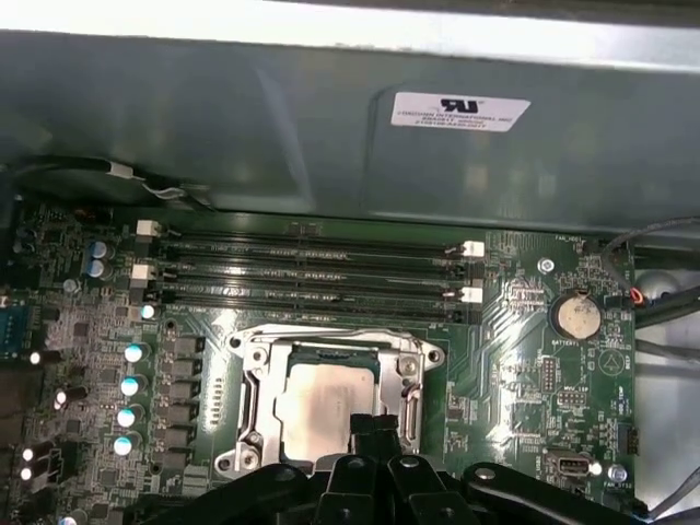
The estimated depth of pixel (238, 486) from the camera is 10 cm.
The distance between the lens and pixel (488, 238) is 21 cm.
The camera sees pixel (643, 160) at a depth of 12 cm.
